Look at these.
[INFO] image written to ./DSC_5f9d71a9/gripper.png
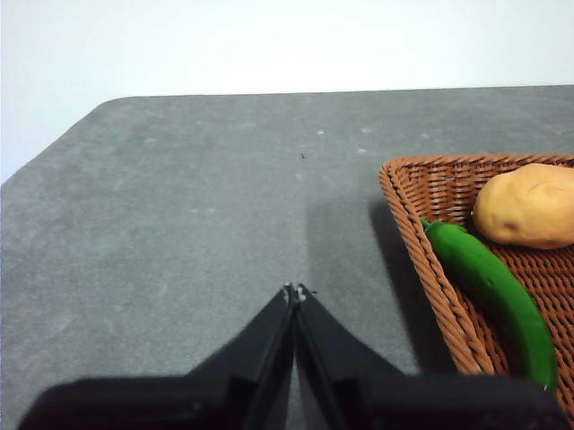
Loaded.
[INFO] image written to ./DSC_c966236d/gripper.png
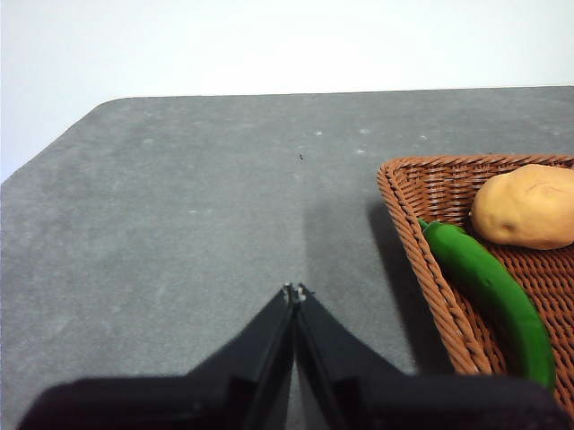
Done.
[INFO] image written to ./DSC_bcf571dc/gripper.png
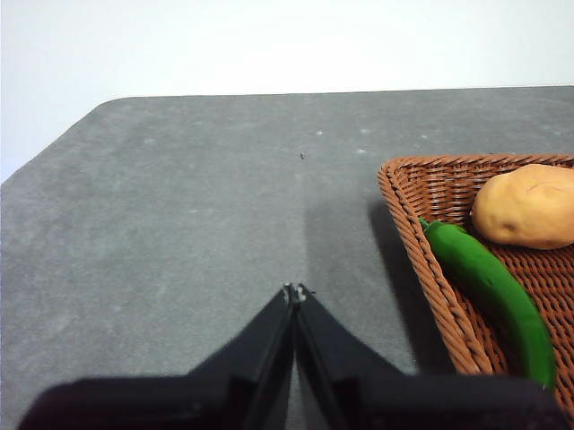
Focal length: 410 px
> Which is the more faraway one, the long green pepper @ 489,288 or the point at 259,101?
point at 259,101
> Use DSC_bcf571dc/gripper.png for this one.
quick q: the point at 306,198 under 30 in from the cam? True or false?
true
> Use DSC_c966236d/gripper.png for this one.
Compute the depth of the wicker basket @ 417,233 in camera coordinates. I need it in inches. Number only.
10.2
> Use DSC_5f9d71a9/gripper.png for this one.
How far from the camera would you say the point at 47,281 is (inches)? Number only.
12.7
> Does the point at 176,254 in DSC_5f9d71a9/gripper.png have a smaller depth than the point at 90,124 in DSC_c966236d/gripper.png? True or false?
true
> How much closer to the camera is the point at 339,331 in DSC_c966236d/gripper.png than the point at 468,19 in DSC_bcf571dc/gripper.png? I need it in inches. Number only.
23.9
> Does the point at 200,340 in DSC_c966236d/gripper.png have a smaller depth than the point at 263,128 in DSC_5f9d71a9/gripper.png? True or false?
true
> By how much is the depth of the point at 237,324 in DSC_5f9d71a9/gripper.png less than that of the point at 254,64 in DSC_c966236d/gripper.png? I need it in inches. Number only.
17.5
